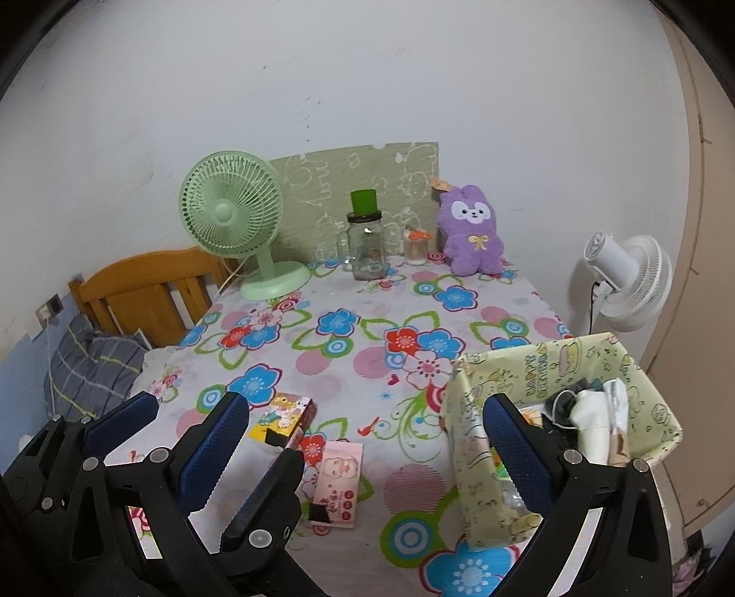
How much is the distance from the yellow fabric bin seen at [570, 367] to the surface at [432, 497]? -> 7.5 inches.
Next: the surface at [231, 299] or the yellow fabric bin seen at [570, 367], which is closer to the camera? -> The yellow fabric bin seen at [570, 367].
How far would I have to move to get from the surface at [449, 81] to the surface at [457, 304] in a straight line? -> 20.5 inches.
